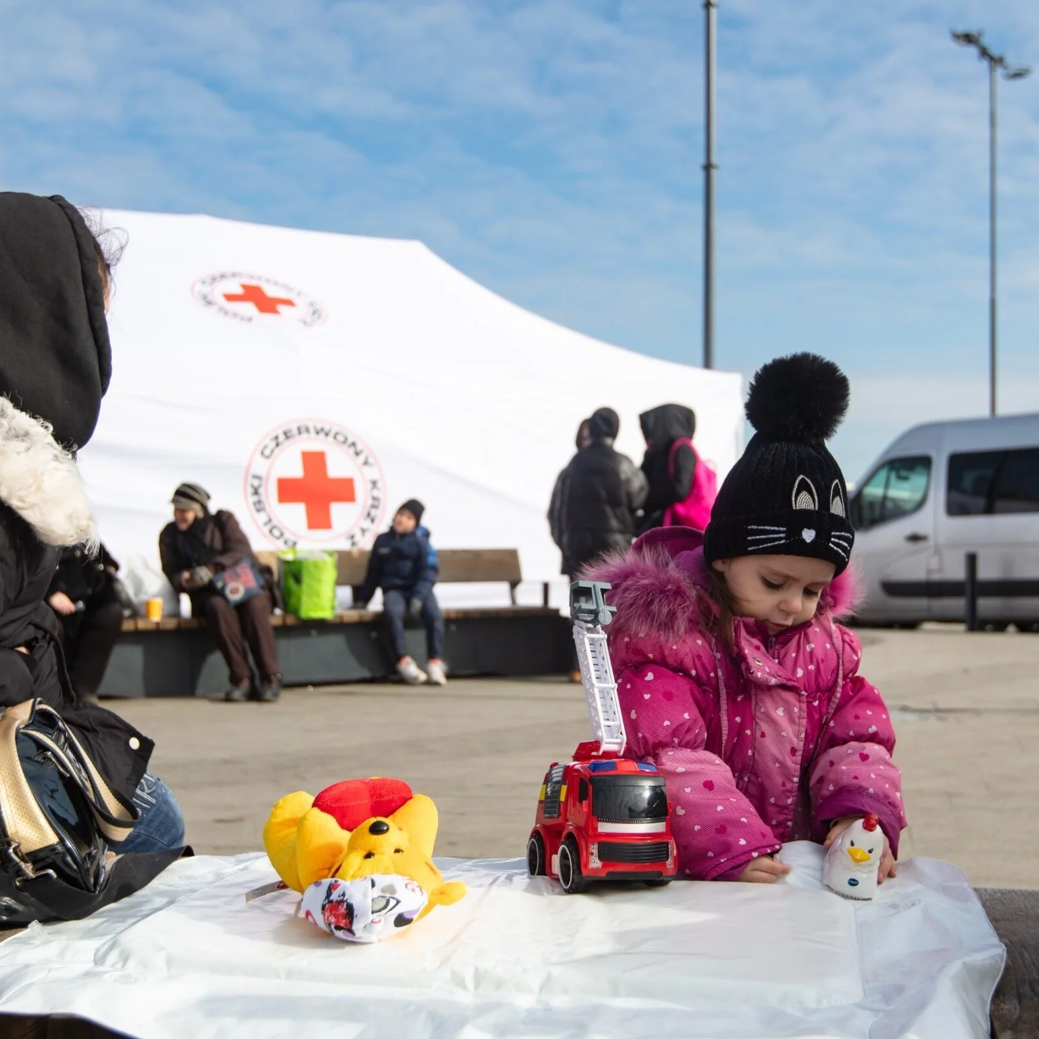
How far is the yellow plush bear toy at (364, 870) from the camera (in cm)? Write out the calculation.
Opposite edges: (274, 868), (435, 806)
Actual size ≈ 27.5 cm
Size in pixels = √((435 - 274)² + (868 - 806)²) = 173 px
Focal length ≈ 1370 px
Distance = focal length × actual size / size in pixels = 1370 × 27.5 / 173 = 217.8 cm
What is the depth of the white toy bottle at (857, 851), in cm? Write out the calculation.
Opposite edges: (870, 813), (855, 899)
Actual size ≈ 14.4 cm
Size in pixels = √((870 - 855)² + (899 - 813)²) = 87 px
Distance = focal length × actual size / size in pixels = 1370 × 14.4 / 87 = 226.8 cm
